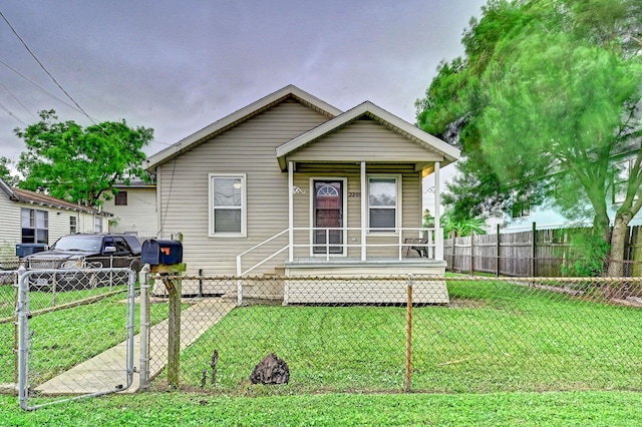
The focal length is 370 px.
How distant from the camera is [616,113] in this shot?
8008 mm

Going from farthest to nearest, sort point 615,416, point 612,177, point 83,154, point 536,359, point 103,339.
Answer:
point 83,154
point 612,177
point 103,339
point 536,359
point 615,416

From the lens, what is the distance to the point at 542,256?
11.7 meters

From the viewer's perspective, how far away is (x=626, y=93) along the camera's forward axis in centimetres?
790

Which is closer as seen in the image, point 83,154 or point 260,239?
point 260,239

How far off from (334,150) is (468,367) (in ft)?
18.5

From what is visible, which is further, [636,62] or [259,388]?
[636,62]

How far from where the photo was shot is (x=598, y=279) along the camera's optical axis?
3730 millimetres

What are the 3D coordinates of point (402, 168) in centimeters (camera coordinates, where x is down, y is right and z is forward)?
(-121, 221, 991)

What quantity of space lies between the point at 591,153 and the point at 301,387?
951 centimetres

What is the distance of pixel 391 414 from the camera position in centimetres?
288

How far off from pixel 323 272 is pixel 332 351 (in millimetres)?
3934

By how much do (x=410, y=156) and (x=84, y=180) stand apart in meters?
21.0

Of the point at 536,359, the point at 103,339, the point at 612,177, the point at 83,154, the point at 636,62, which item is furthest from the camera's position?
the point at 83,154

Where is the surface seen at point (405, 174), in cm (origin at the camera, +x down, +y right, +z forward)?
(-105, 231, 995)

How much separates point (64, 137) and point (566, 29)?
2426cm

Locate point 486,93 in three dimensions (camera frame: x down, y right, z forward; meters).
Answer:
(-3.34, 4.60, 10.20)

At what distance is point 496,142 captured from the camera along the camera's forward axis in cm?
953

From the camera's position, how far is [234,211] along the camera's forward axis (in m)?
9.91

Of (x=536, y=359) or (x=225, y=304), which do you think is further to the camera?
(x=225, y=304)

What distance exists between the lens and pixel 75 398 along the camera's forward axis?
10.3 feet

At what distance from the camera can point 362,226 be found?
8.62 m

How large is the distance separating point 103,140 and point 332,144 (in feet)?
62.4
